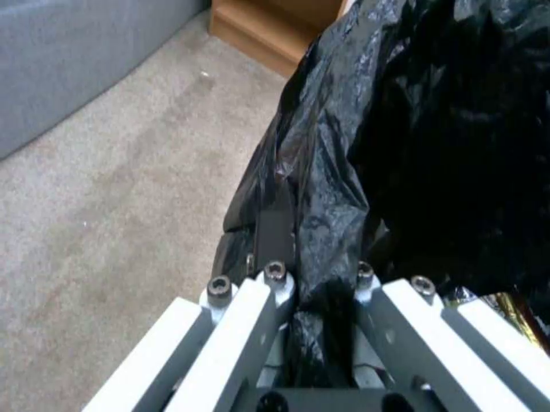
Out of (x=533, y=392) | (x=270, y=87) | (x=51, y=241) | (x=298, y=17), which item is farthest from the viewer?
(x=298, y=17)

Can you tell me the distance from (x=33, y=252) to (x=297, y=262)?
0.482m

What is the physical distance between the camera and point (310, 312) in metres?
0.095

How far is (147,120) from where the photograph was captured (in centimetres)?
64.2

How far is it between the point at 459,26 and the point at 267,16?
3.240ft

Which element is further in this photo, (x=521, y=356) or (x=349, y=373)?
(x=349, y=373)

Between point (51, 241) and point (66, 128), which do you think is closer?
point (51, 241)

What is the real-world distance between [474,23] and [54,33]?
1.980ft

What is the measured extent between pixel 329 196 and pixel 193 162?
21.92 inches

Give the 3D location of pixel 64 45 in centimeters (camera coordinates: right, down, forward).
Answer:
(-38.1, -21.7, 50.3)

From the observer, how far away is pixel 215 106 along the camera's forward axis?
75.5cm

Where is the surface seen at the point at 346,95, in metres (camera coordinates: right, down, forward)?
(0.029, -0.033, 0.113)

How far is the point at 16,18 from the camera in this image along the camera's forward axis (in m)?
0.414

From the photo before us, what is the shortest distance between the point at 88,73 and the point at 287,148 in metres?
0.622

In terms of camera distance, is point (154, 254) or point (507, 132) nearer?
point (507, 132)

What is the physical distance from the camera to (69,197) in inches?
18.78

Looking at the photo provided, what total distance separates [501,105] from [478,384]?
162mm

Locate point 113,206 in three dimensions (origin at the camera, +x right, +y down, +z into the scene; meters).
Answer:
(-0.287, 0.002, 0.495)

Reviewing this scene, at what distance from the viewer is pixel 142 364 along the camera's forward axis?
0.068 m

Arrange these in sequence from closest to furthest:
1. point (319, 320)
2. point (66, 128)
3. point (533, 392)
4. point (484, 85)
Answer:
point (533, 392), point (319, 320), point (484, 85), point (66, 128)

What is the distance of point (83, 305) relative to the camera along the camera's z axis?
0.396 meters

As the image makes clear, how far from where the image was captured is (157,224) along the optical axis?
506 millimetres

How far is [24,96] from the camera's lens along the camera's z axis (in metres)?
0.466
